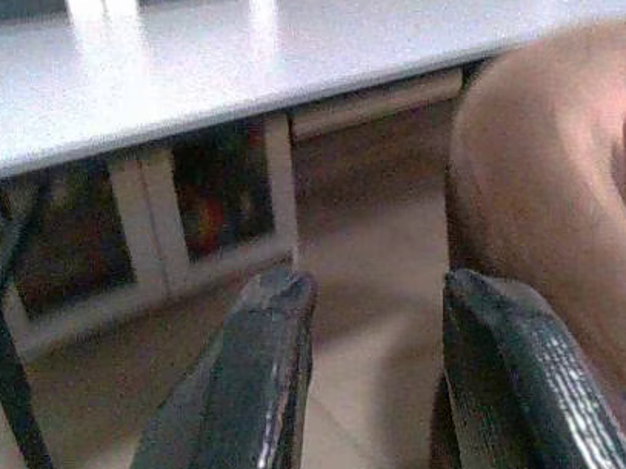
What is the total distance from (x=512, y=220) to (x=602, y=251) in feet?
0.259

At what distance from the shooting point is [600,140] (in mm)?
570

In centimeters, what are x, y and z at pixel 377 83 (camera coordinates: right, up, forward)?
(7.2, 16.7, 69.2)

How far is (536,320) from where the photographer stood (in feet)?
0.248

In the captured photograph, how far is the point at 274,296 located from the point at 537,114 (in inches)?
22.60

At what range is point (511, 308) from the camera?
0.259 feet

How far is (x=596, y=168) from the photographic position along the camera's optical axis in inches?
21.42

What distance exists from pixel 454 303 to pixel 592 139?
21.42 inches

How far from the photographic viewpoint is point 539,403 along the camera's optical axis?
0.064 metres

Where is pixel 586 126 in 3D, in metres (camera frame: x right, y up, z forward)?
(0.257, 0.101, 0.582)

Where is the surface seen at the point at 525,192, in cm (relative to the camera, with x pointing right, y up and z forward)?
(18.7, 3.7, 54.7)

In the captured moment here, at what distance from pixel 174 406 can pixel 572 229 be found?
19.58 inches

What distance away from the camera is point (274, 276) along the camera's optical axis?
95 mm

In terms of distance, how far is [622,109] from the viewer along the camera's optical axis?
2.001ft

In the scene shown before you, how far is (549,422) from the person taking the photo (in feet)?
0.203

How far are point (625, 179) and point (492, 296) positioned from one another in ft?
1.726

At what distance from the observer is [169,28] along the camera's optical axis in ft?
3.174
